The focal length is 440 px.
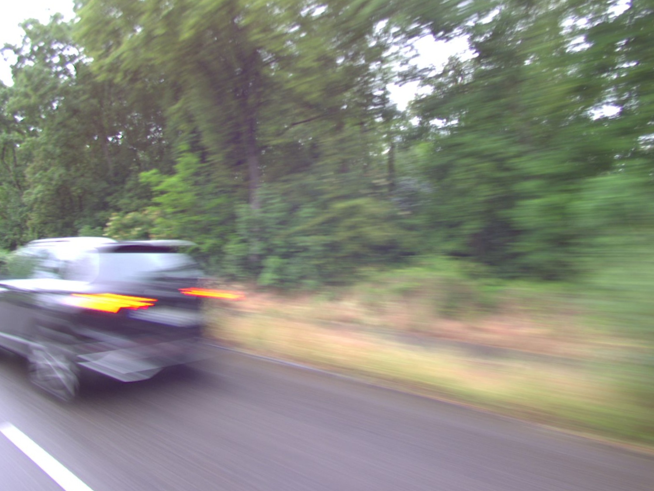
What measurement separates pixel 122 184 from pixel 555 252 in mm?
26488

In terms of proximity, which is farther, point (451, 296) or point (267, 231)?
point (267, 231)

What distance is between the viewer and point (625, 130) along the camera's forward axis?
1090 cm

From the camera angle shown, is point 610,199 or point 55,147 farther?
point 55,147

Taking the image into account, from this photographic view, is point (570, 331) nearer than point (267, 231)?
Yes

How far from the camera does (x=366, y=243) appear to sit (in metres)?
14.0

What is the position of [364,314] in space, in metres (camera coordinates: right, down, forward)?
(0.89, 1.61, 10.57)

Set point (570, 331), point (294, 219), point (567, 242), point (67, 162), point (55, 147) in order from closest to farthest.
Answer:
point (570, 331)
point (567, 242)
point (294, 219)
point (55, 147)
point (67, 162)

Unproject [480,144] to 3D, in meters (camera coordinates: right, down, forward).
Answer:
(4.27, -2.75, 12.45)

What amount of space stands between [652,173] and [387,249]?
801cm

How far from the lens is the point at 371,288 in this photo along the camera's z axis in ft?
42.5

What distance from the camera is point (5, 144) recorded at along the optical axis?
30840mm

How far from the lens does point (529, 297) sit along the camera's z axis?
10.2 meters

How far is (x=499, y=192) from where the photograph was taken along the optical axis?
1205 centimetres

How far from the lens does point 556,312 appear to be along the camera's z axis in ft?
33.4

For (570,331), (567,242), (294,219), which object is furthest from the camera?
(294,219)

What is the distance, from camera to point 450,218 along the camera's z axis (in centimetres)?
1492

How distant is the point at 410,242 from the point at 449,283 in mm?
5085

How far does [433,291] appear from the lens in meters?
10.3

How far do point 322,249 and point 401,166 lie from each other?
17222mm

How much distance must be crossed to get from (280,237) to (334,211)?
2.24m

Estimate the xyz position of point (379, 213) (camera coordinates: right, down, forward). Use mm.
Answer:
(1602, -955, 13599)

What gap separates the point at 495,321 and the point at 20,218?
3705 centimetres
